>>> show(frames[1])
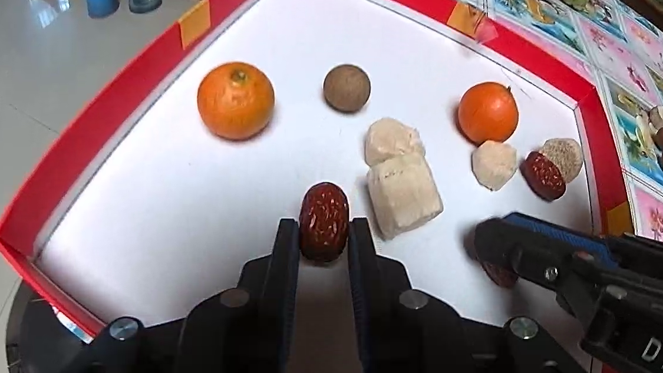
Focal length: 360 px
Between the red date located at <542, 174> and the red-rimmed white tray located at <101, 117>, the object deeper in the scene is the red date.
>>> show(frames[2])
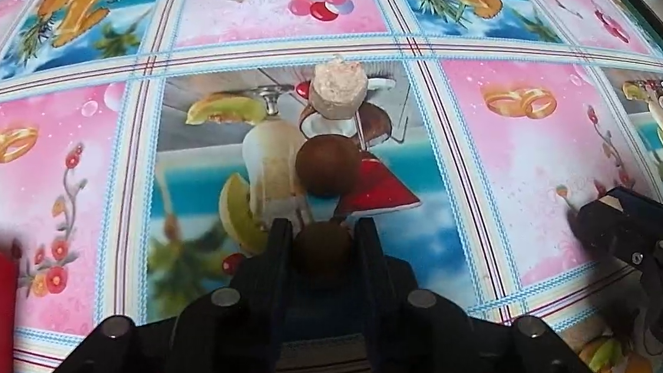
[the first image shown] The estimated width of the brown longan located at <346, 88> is 22 mm.
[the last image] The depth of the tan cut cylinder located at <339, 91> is 146 mm.
